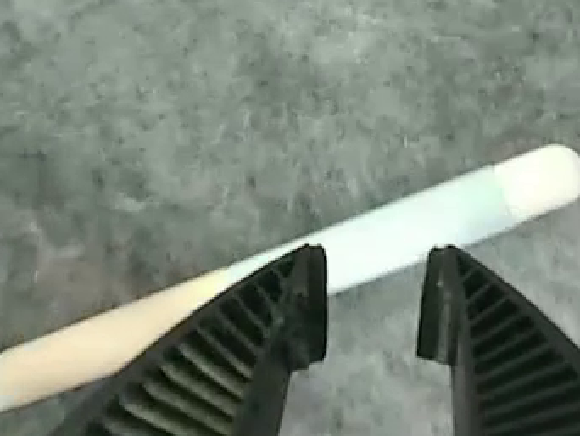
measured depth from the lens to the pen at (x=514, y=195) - 13.9 cm
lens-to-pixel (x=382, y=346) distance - 15.5 cm
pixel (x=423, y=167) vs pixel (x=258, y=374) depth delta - 4.0 cm
